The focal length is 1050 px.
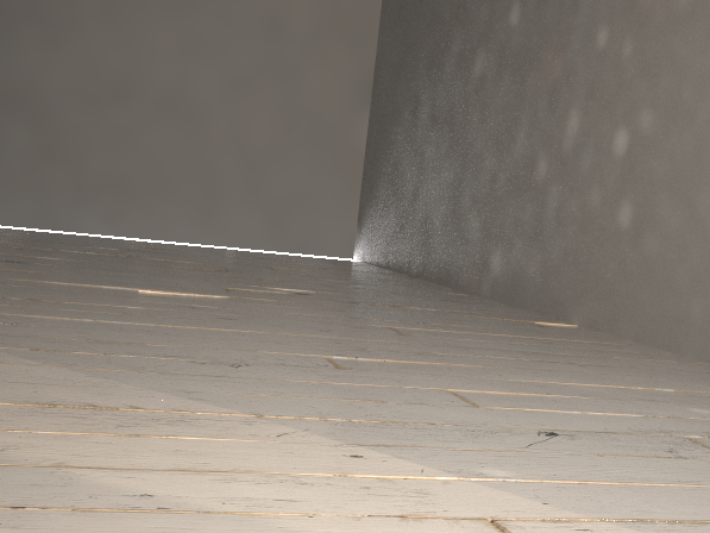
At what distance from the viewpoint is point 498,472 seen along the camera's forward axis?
138 cm

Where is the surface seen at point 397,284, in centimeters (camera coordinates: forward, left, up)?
(468, -19, -8)

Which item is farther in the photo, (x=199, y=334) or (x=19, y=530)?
(x=199, y=334)

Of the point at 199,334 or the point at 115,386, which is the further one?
the point at 199,334

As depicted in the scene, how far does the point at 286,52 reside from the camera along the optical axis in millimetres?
6324

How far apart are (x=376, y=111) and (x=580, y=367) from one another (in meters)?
3.99

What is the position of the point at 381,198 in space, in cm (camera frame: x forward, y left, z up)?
(606, -15, 40)

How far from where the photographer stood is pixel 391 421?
1644 mm

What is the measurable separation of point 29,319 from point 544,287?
212 cm

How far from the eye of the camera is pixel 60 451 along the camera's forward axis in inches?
50.0

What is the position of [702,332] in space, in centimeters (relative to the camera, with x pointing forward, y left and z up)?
(293, -97, -18)

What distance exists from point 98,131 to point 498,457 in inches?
197

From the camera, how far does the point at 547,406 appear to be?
1.93 m

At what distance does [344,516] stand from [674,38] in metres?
2.47

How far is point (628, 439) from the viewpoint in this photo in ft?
5.58

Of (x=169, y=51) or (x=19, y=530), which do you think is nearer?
(x=19, y=530)

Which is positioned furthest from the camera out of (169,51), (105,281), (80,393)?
(169,51)

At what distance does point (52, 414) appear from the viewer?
145cm

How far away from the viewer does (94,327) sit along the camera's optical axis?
2329 millimetres

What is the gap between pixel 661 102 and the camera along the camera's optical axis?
127 inches

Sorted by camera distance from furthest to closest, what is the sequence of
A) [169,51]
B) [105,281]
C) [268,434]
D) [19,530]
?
[169,51]
[105,281]
[268,434]
[19,530]

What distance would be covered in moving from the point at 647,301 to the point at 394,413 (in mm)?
1727

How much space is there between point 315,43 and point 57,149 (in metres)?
1.64
